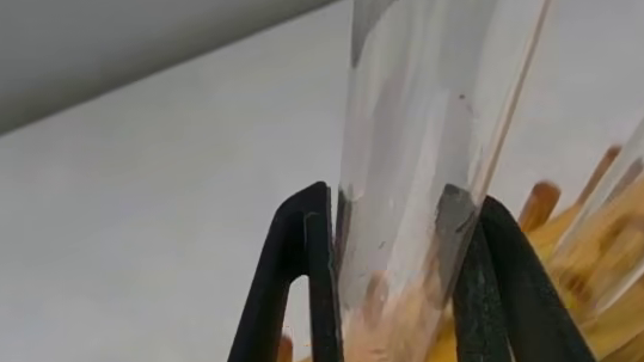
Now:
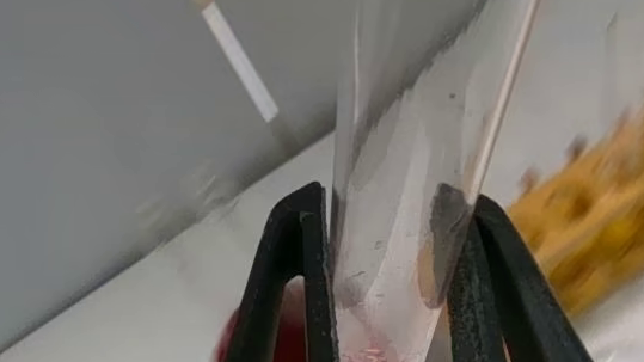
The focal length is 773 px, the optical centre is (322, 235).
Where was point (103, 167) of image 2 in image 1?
out of view
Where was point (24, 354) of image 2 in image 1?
out of view
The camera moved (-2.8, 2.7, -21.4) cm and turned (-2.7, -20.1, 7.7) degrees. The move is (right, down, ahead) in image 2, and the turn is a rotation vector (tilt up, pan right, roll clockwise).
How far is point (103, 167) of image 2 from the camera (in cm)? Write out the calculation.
Match in image 1: out of view, so can't triangulate
Depth by eye ~ 50.1 cm
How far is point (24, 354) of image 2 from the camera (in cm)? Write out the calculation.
Match in image 1: out of view, so can't triangulate
Depth by eye ~ 56.5 cm
